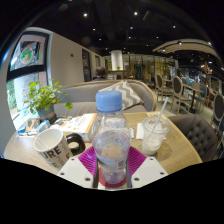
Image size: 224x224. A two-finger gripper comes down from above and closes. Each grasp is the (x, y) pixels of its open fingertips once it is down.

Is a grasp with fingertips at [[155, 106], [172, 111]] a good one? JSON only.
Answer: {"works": true}

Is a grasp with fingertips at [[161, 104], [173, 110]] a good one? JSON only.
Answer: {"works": true}

